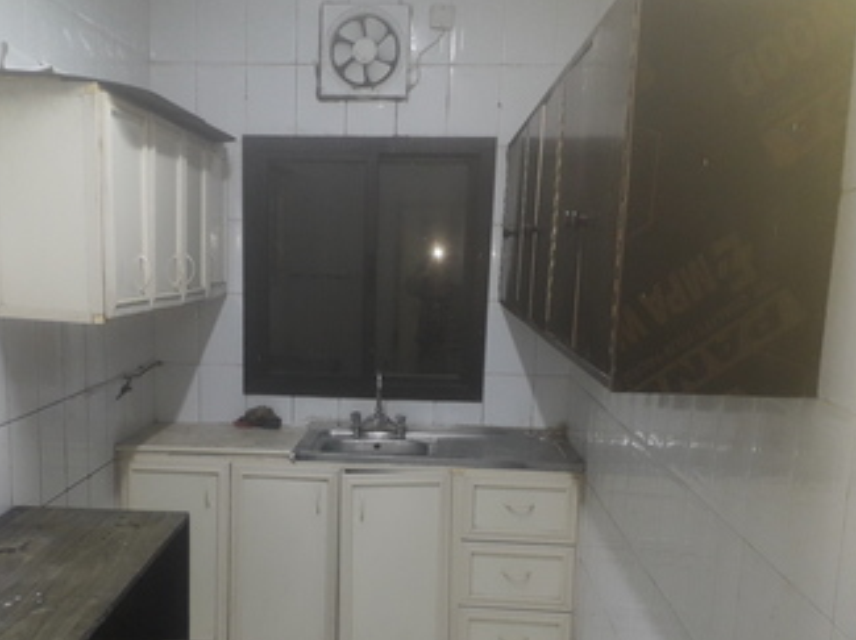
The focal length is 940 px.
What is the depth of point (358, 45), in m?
3.61
